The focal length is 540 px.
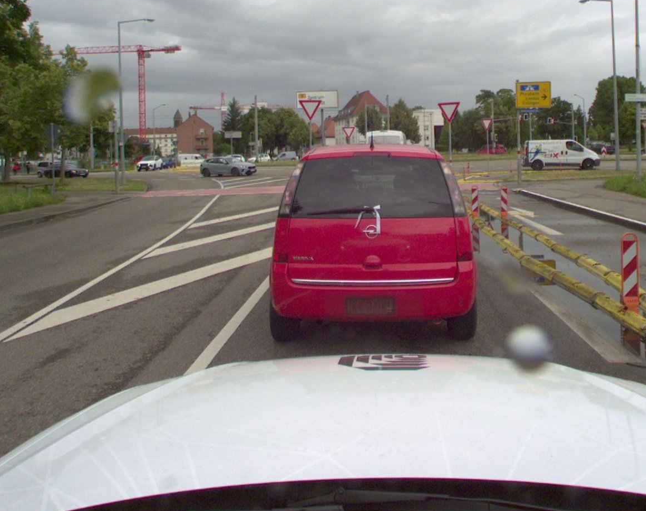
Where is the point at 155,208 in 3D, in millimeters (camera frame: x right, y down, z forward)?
(-5223, -1548, 17878)

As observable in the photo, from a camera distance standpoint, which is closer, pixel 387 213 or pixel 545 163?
pixel 387 213

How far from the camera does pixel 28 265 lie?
29.8 feet

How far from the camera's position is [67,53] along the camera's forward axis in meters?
34.3

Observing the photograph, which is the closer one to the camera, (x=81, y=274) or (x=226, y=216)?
(x=81, y=274)

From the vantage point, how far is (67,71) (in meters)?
35.1

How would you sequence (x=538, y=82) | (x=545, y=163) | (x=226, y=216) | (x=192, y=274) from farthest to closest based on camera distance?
(x=545, y=163)
(x=538, y=82)
(x=226, y=216)
(x=192, y=274)

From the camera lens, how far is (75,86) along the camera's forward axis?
1316 inches

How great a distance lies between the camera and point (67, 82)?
3314 cm

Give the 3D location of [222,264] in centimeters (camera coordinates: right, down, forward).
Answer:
(-133, 8, 779)

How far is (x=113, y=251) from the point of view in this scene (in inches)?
386

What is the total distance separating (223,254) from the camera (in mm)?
8751

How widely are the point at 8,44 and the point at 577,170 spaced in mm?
28157

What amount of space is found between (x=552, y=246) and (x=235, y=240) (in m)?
5.39

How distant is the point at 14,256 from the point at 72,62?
1177 inches

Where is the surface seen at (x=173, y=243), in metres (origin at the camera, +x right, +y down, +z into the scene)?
(-2.61, -0.27, 10.18)

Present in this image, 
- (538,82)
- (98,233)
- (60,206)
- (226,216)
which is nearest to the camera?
(98,233)

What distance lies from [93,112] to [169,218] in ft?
77.5

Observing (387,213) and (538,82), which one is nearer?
(387,213)

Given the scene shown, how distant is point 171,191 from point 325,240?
79.3 ft

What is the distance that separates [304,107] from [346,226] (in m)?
15.5

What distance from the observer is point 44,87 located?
3366 cm

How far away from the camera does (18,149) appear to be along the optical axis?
39233 mm
